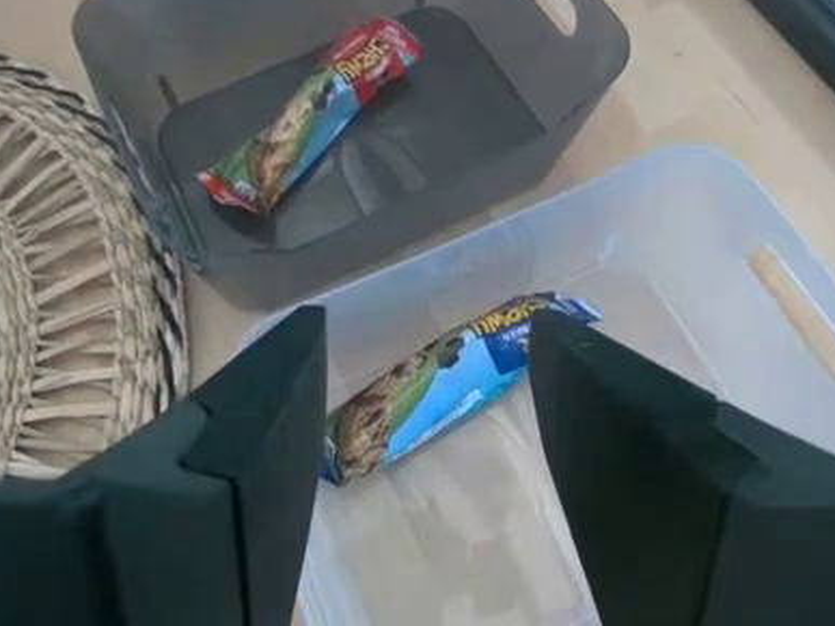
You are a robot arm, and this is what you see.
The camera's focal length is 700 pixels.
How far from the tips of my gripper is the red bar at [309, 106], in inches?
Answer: 9.4
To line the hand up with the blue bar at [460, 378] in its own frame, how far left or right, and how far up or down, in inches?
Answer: right by 1.1, down by 3.5
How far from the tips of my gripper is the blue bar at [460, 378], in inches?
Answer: 6.7
